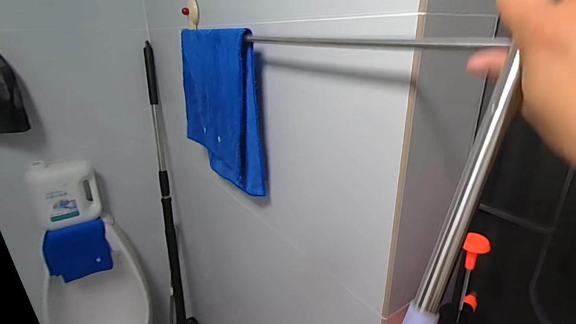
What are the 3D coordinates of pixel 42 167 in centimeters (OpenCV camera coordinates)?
(-61.6, 1.4, 83.1)

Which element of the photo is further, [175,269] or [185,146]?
[175,269]

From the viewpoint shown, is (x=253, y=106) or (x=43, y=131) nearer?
(x=253, y=106)

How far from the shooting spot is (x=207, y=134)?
0.683 meters

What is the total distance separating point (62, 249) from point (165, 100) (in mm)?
501

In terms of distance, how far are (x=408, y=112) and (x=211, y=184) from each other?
0.930 m

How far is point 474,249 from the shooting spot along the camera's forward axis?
392 mm

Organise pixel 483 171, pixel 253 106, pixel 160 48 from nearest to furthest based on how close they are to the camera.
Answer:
pixel 483 171
pixel 253 106
pixel 160 48

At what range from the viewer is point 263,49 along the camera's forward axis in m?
0.533

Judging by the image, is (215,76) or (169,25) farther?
(169,25)

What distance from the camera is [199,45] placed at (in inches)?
24.30

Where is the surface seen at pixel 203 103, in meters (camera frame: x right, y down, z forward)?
(-0.173, -0.120, 0.676)

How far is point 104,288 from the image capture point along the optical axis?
3.295 ft

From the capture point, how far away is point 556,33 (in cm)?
17.3

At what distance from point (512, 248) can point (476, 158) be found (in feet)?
1.172

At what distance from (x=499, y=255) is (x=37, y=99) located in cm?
112.1

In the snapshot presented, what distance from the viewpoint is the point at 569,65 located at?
16.6 centimetres

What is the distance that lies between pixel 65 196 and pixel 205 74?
21.77 inches

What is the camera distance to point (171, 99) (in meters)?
1.029

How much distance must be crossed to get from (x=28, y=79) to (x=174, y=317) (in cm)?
93.2

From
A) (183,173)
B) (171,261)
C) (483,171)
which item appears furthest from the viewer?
(171,261)

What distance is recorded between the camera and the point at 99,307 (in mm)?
1029

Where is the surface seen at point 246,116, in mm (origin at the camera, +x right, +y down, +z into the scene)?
(-71, -77, 560)
